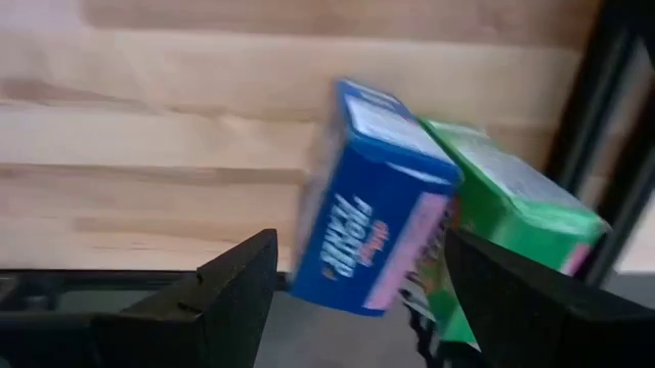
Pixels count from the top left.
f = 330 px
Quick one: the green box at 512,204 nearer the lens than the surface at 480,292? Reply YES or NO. NO.
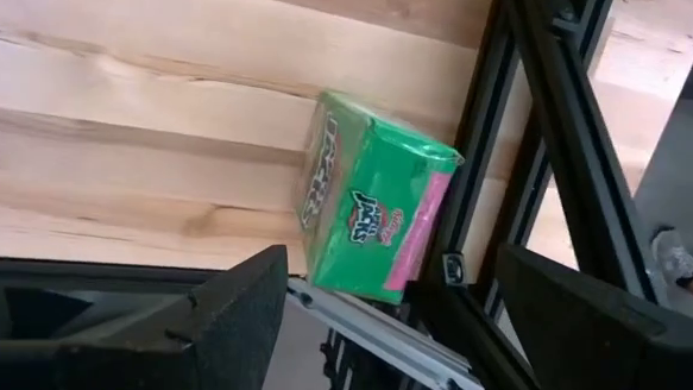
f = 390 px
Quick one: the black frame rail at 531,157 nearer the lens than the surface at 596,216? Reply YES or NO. NO.
